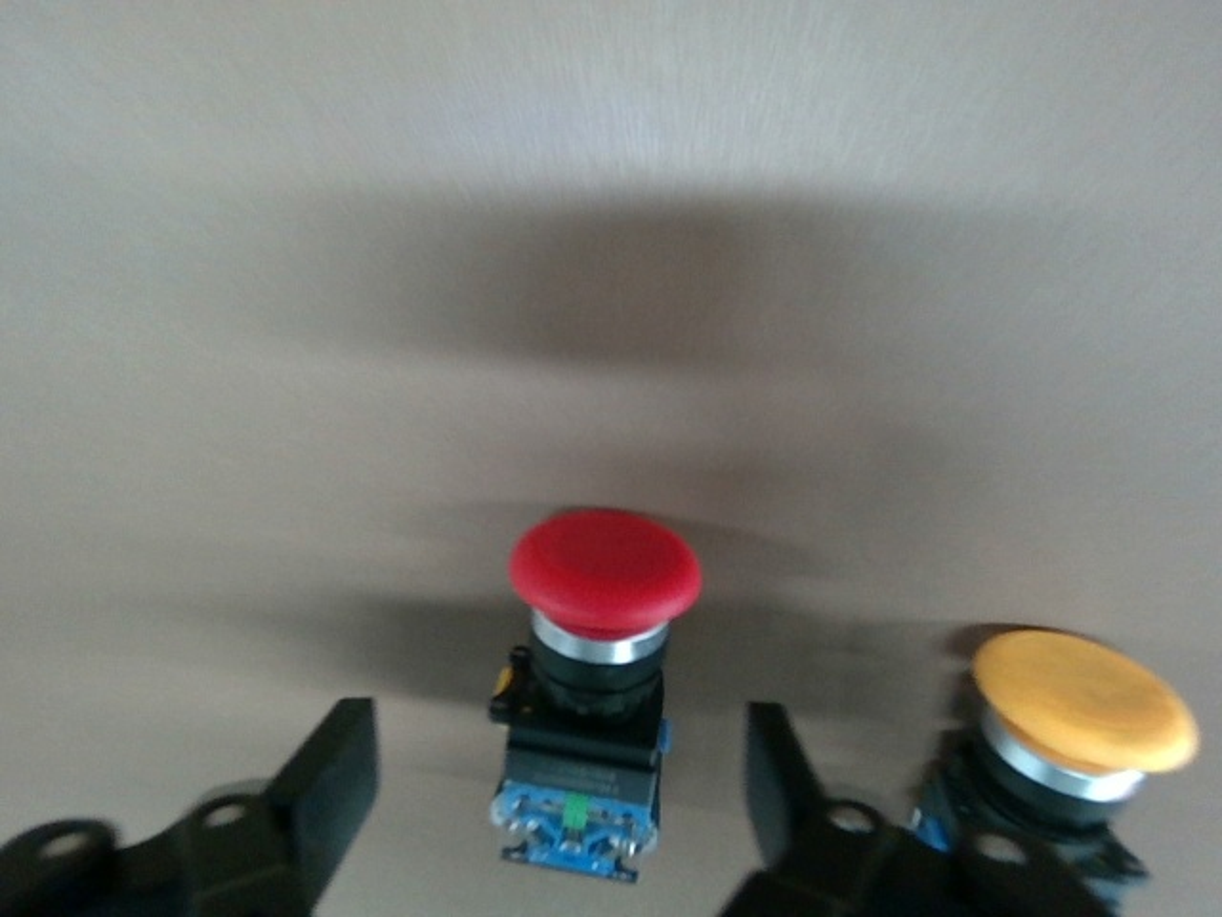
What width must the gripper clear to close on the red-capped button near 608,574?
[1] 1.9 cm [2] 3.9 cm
2
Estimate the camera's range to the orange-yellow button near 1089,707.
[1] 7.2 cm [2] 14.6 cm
2
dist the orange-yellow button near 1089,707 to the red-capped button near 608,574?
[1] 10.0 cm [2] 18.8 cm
1
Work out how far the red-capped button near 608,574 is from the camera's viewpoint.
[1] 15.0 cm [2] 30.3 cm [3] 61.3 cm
1
